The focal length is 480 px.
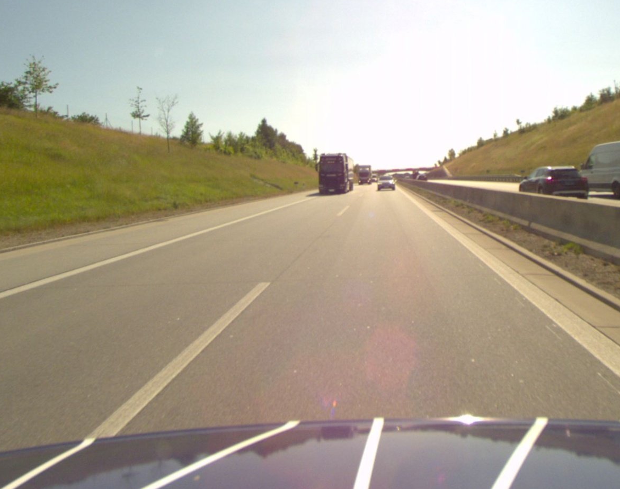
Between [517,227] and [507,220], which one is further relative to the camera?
[507,220]

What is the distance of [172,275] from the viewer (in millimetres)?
9165

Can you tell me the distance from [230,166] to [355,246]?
41.5m

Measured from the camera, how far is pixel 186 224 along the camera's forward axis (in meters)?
19.2

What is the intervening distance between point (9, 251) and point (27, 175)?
8.48 meters

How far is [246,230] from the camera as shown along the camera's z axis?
16.2 meters

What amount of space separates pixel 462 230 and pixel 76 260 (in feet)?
31.5

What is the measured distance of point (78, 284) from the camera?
8.99 m

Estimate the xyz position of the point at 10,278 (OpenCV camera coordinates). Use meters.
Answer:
(-5.36, 0.52, 9.94)

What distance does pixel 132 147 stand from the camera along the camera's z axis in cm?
3823

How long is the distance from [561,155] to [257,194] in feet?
130

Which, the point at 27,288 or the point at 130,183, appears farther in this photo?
the point at 130,183

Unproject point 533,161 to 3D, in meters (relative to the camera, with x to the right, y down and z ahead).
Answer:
(32.28, -11.74, 64.12)

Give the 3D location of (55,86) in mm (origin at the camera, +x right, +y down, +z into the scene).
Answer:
(-18249, -11811, 37212)

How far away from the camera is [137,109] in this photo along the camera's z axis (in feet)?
165

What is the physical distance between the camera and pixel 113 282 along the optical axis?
894 centimetres

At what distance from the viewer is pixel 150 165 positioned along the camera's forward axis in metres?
33.0

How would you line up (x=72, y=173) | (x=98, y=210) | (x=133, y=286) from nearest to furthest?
(x=133, y=286) < (x=98, y=210) < (x=72, y=173)

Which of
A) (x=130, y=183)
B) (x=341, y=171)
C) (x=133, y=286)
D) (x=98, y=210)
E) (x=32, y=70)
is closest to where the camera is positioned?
(x=133, y=286)

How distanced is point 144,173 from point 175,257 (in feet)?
68.3

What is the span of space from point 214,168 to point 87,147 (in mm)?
14644

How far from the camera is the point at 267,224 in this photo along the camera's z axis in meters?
17.7

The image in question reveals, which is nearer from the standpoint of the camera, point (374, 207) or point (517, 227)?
point (517, 227)
